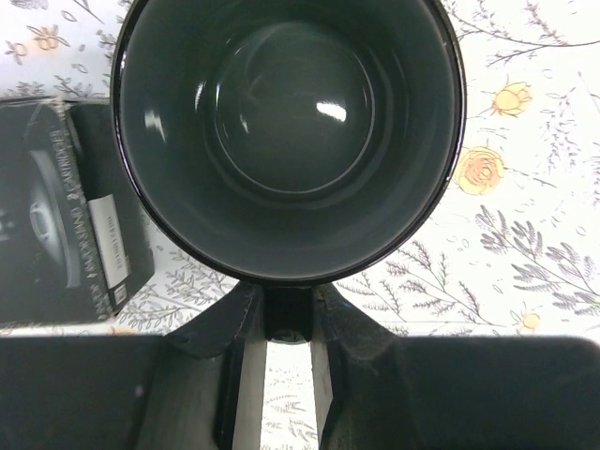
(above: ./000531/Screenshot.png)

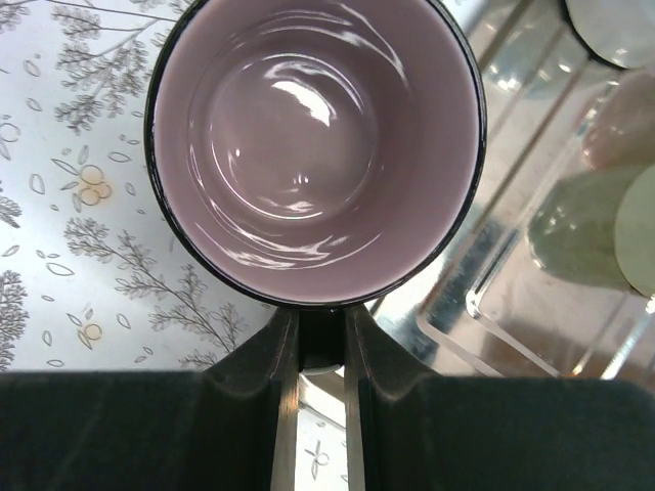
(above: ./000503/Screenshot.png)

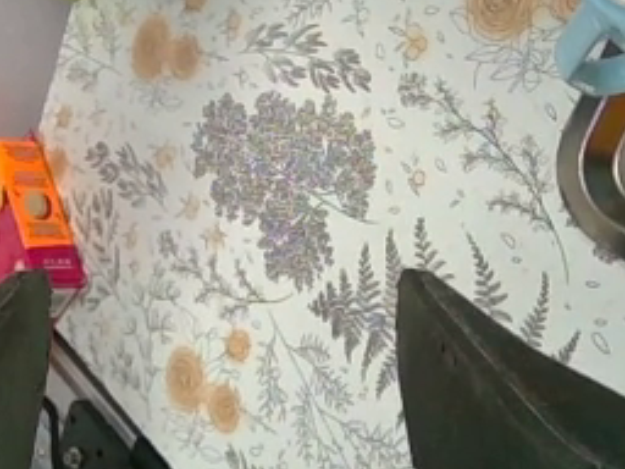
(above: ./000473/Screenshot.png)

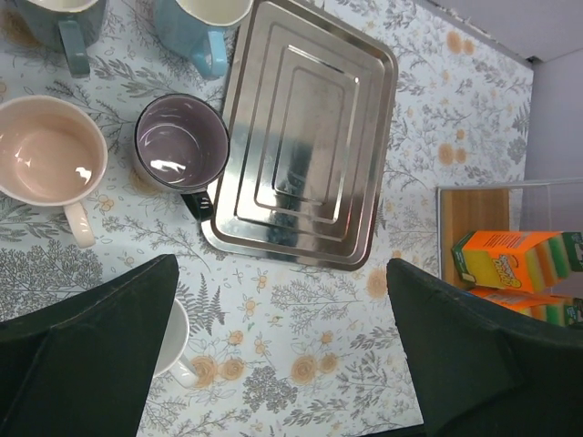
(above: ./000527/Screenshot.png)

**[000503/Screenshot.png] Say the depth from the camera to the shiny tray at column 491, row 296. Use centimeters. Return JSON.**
{"estimate_cm": 22.4}

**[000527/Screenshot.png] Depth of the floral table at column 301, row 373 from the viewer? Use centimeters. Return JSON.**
{"estimate_cm": 49.5}

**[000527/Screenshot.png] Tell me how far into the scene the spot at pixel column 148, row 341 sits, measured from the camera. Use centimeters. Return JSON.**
{"estimate_cm": 12.0}

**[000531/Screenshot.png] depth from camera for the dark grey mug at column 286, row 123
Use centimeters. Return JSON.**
{"estimate_cm": 13.3}

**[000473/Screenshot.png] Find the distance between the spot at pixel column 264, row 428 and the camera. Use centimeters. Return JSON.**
{"estimate_cm": 54.5}

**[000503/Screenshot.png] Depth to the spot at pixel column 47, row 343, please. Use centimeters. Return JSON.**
{"estimate_cm": 18.2}

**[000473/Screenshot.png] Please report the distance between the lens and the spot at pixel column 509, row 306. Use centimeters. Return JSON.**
{"estimate_cm": 43.4}

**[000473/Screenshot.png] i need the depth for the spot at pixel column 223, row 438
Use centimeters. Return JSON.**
{"estimate_cm": 57.1}

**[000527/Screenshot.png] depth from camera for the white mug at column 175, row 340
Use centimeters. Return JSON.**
{"estimate_cm": 33.7}

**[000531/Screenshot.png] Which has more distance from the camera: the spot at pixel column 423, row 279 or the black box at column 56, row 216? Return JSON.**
{"estimate": "spot at pixel column 423, row 279"}

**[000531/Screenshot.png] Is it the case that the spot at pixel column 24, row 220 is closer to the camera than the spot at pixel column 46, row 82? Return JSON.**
{"estimate": true}

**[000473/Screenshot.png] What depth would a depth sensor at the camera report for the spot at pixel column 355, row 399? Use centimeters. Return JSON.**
{"estimate_cm": 49.7}

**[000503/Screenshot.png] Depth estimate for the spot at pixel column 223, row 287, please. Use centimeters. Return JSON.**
{"estimate_cm": 19.6}

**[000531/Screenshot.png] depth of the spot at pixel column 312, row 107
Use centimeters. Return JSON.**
{"estimate_cm": 13.2}

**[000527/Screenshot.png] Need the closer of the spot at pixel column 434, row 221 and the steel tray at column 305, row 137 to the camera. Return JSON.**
{"estimate": "steel tray at column 305, row 137"}

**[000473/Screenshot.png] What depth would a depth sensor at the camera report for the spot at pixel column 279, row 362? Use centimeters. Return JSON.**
{"estimate_cm": 53.8}

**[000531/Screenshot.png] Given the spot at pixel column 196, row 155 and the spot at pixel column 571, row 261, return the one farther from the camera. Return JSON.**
{"estimate": "spot at pixel column 571, row 261"}

